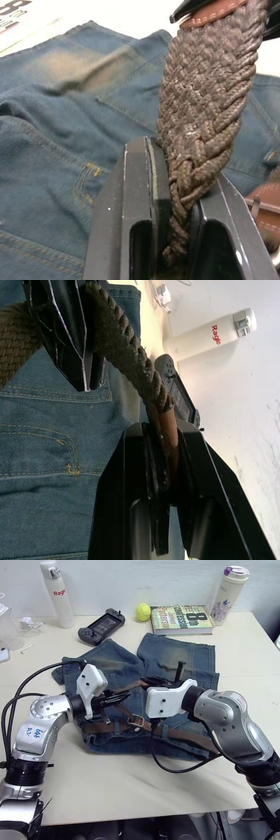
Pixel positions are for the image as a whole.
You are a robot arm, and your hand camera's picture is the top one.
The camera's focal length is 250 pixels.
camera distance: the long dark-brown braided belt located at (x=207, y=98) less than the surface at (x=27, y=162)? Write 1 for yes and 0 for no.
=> 1
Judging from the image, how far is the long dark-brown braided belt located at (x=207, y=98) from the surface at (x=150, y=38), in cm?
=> Roughly 35.9 centimeters.
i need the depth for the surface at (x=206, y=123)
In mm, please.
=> Roughly 62 millimeters.
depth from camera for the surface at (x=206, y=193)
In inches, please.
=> Roughly 2.4 inches.
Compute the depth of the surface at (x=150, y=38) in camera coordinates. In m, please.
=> Roughly 0.393 meters.
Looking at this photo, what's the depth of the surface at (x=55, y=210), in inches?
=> Roughly 8.0 inches.
